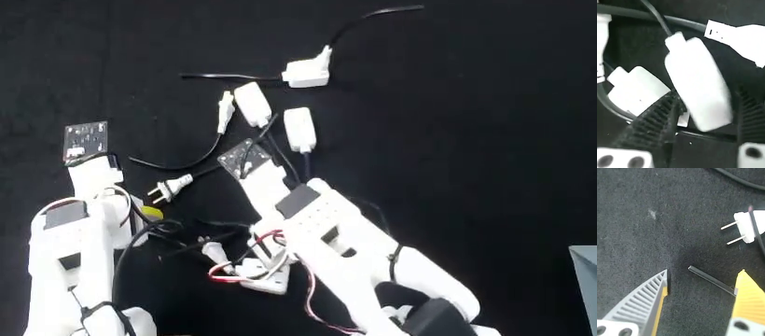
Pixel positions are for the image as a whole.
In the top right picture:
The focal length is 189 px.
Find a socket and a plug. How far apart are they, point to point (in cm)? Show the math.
Socket: pixel (698, 90), depth ≈ 10.9 cm
Plug: pixel (749, 44), depth ≈ 10.9 cm
Gap across the image ≈ 4.0 cm
Depth gap = 10.9 − 10.9 = 0.0 cm
Straight-line distance = √(gap across the image² + depth gap²) = √(4.0² + 0.0²) = 4.0 cm
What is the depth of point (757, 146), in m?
0.08
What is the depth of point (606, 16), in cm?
10.8
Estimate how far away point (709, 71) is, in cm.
10.8
